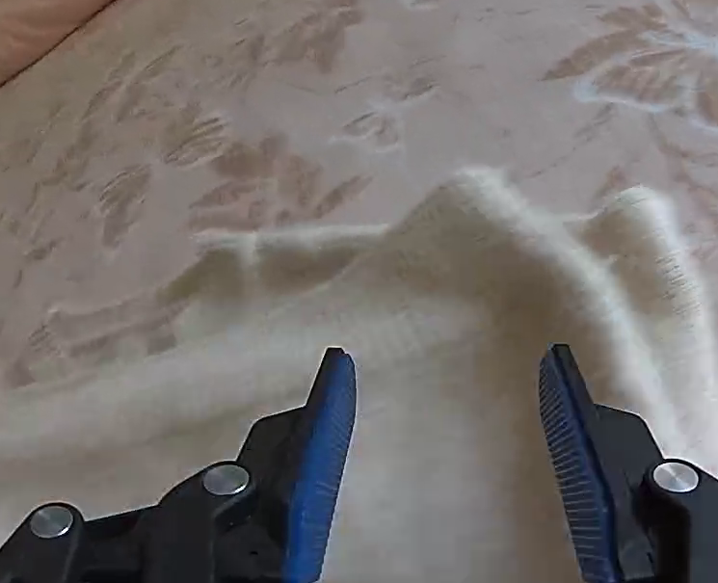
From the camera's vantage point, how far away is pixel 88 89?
63.1 cm

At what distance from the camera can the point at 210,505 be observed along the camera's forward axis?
7.4 centimetres

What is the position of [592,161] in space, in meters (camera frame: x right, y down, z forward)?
(0.103, -0.057, 0.247)

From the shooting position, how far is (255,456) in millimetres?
89

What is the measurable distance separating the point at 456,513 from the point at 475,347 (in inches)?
2.25

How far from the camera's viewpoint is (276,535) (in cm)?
7.4

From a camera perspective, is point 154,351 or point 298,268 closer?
point 298,268

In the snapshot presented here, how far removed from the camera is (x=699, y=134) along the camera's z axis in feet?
0.74

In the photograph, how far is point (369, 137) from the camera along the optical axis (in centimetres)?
32.8

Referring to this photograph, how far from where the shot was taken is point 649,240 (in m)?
0.18

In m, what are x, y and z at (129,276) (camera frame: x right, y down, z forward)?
(-0.152, -0.007, 0.376)

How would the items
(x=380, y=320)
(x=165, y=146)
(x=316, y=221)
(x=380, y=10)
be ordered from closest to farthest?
(x=380, y=320)
(x=316, y=221)
(x=380, y=10)
(x=165, y=146)

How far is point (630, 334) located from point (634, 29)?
0.658 feet

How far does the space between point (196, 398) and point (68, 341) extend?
0.586 ft

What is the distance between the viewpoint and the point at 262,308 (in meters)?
0.28

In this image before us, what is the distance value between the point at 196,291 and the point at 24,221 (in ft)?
1.06

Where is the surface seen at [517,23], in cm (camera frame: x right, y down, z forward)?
(9.2, -15.9, 32.0)

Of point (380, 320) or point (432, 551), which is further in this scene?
point (380, 320)

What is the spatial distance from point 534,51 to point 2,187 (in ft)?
2.00

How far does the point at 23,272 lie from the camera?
47.0 cm

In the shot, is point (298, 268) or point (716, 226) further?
point (298, 268)

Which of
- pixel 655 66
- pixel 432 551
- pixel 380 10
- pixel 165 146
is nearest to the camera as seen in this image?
pixel 432 551

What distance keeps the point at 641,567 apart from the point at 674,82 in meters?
0.26
